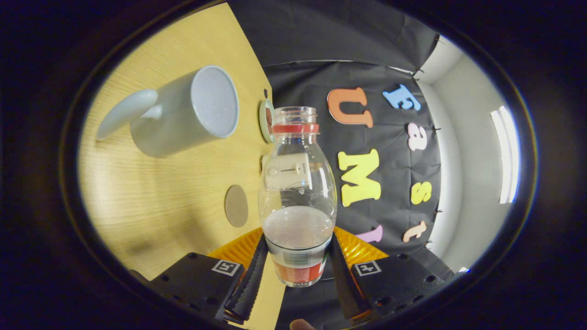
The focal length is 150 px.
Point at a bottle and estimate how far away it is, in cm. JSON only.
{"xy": [296, 189], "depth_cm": 9.1}
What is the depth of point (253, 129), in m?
0.45
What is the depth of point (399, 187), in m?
0.85
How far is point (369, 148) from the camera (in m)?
0.84
